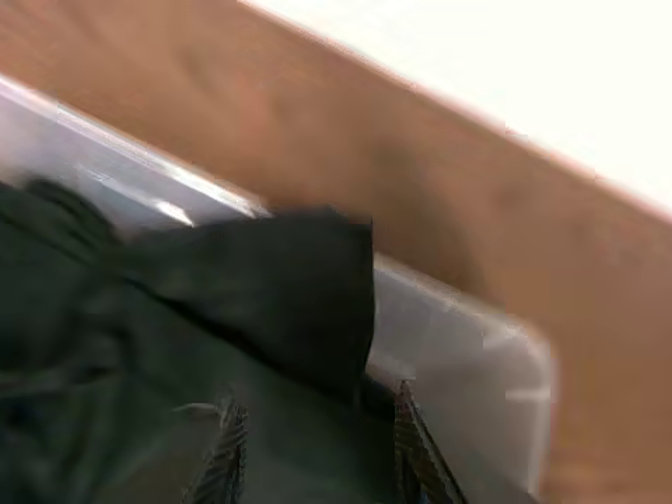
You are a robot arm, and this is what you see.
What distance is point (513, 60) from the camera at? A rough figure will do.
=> 16 inches
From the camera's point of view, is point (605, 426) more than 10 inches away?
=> yes
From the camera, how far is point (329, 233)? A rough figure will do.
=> 9 inches
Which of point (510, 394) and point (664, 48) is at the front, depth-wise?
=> point (510, 394)
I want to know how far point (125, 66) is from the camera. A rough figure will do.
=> 15 inches
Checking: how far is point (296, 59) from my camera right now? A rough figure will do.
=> 17 inches
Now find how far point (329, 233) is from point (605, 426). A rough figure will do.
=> 13 inches
